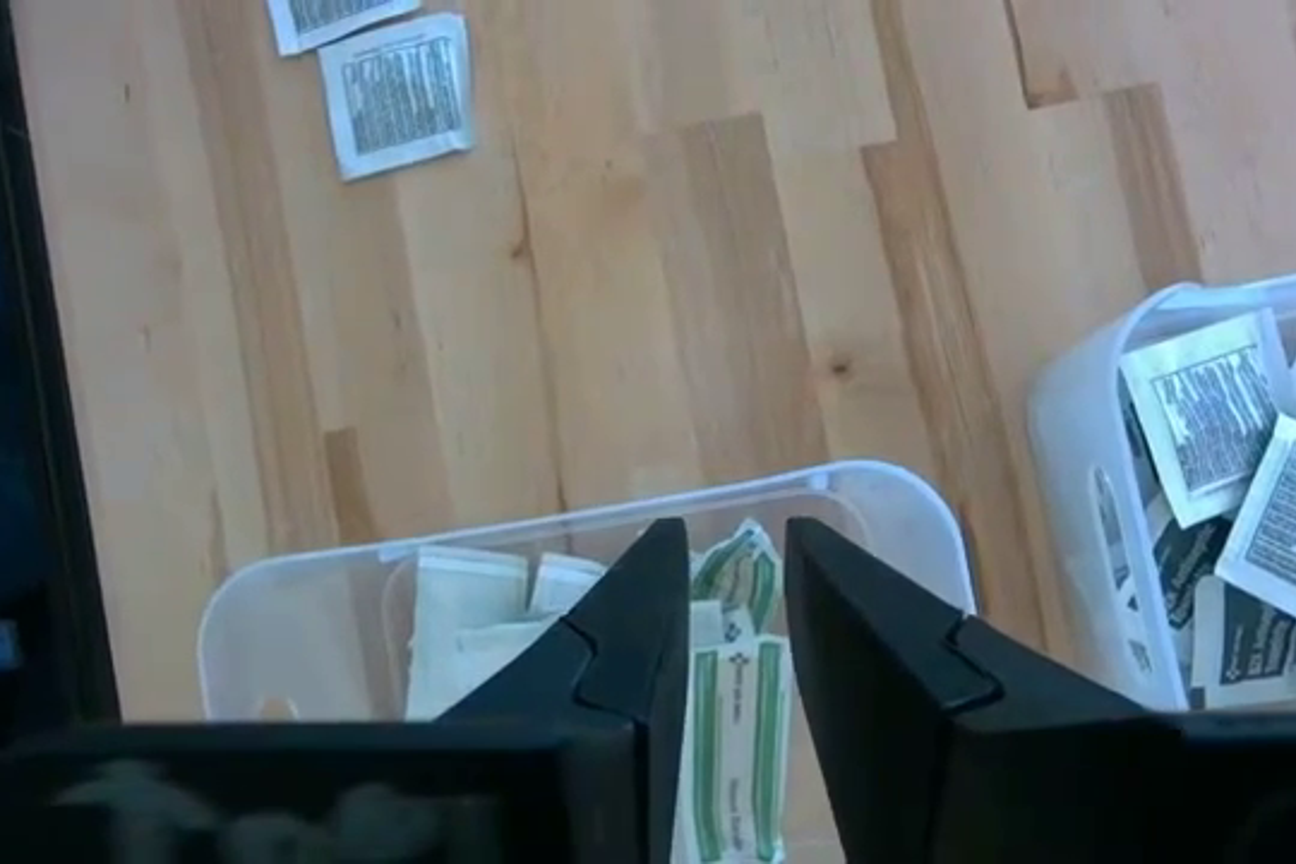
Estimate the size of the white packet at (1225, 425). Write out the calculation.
True size: about 4.8 cm
Opposite edges: (1194, 333), (1245, 485)
Size in pixels = sqrt((1245 - 1194)^2 + (485 - 333)^2) = 160 px
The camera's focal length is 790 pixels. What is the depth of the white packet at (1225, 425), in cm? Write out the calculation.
Depth = focal length * true size / size in pixels = 790 * 4.8 / 160 = 23.7 cm
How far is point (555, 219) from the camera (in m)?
0.277
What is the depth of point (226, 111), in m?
0.290
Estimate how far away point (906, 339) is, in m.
0.265
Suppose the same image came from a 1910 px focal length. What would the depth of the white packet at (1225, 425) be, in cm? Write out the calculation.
Depth = focal length * true size / size in pixels = 1910 * 4.8 / 160 = 57.3 cm
